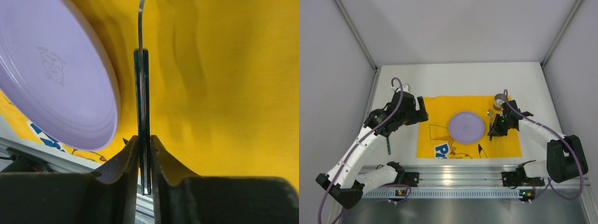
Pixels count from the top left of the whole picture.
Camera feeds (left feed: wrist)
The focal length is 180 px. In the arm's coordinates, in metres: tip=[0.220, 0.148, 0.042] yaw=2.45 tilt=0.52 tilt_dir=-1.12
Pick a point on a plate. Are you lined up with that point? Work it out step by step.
Plate: pixel (55, 79)
Going straight down, the gripper lands at: (160, 117)
Error right in the image ≈ -0.131 m
Error up in the image ≈ 0.008 m
Image right, in the arm's axes = (cos(yaw), sin(yaw)) = (cos(2.45), sin(2.45)) = (-0.770, 0.638)
Image up, in the arm's axes = (-sin(yaw), cos(yaw)) = (-0.638, -0.770)
Move = error right × image right + error up × image up = -0.131 × (-0.770, 0.638) + 0.008 × (-0.638, -0.770) = (0.096, -0.090) m
New position = tip + move = (0.220, 0.148) + (0.096, -0.090) = (0.316, 0.058) m
Length of the move = √(0.096² + (-0.090)²) = 0.132 m
Lined up (within 0.02 m)? 0.132 ≥ 0.02, so no
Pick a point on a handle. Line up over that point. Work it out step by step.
Handle: pixel (141, 94)
Going straight down, the gripper lands at: (160, 117)
Error right in the image ≈ -0.001 m
Error up in the image ≈ 0.045 m
Image right, in the arm's axes = (cos(yaw), sin(yaw)) = (cos(2.45), sin(2.45)) = (-0.770, 0.638)
Image up, in the arm's axes = (-sin(yaw), cos(yaw)) = (-0.638, -0.770)
Move = error right × image right + error up × image up = -0.001 × (-0.770, 0.638) + 0.045 × (-0.638, -0.770) = (-0.028, -0.035) m
New position = tip + move = (0.220, 0.148) + (-0.028, -0.035) = (0.192, 0.113) m
Length of the move = √((-0.028)² + (-0.035)²) = 0.045 m
Lined up to begin with (within 0.02 m)? 0.045 ≥ 0.02, so no
